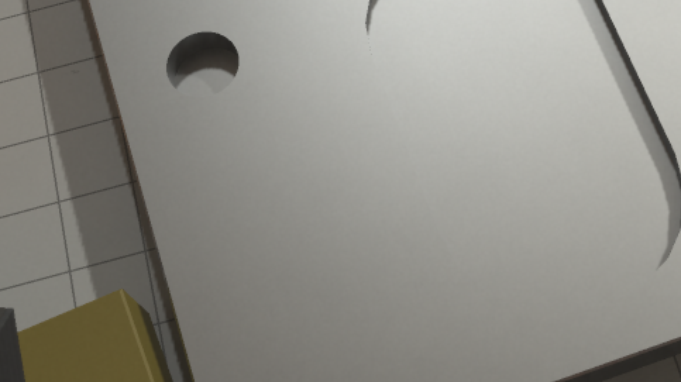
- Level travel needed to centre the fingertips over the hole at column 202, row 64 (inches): 3.4
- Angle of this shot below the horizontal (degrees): 67
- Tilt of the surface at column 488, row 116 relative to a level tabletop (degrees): 0
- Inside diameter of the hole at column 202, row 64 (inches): 0.6
